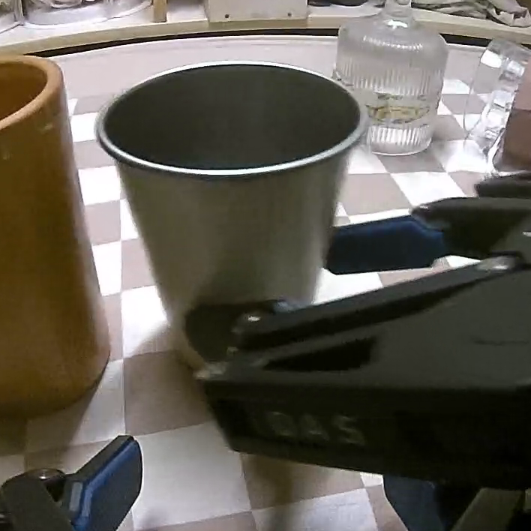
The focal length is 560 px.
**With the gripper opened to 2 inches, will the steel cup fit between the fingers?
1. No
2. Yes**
1

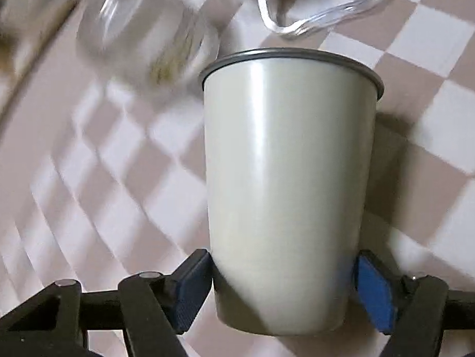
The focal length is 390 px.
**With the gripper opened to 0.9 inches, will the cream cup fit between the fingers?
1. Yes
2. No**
2

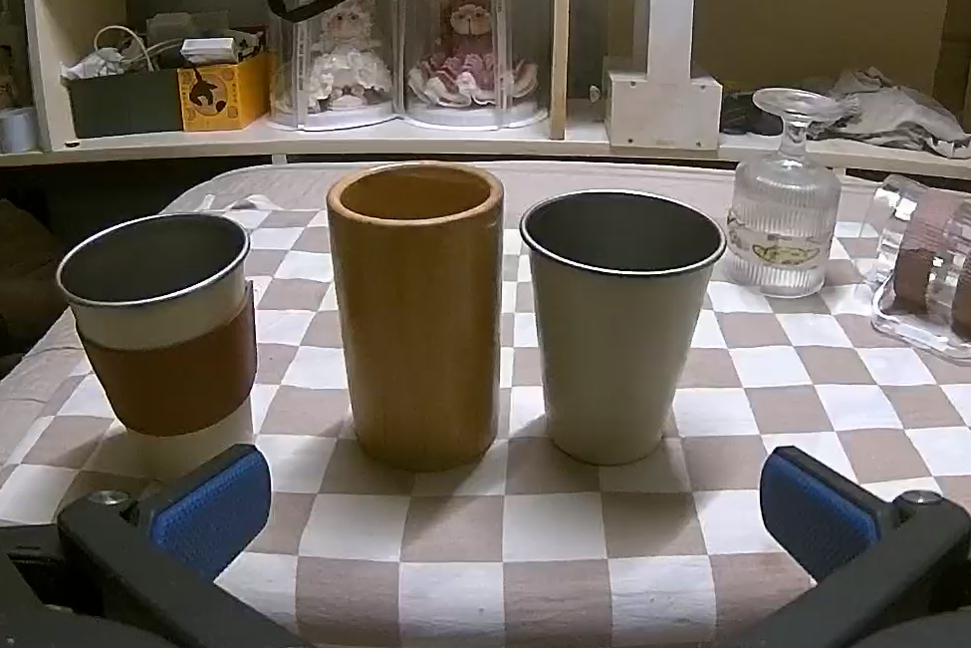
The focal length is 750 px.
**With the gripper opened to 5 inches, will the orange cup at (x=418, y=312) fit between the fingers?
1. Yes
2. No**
1

